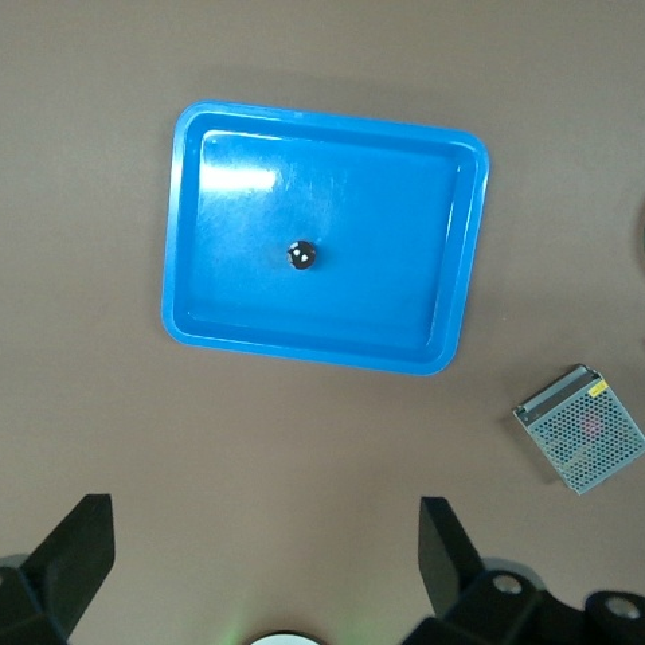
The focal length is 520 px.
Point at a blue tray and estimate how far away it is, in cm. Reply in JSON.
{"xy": [384, 198], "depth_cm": 58.0}
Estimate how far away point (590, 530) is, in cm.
65.3
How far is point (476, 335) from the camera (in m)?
0.609
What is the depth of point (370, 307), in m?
0.604
